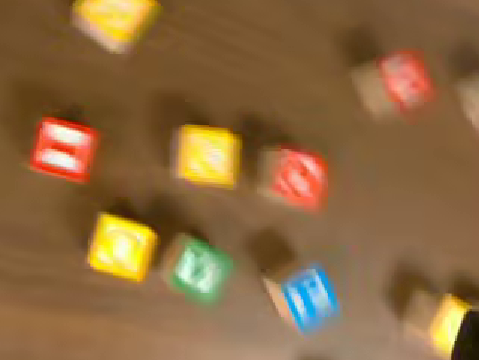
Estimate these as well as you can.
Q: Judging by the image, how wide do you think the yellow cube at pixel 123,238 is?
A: 35 mm.
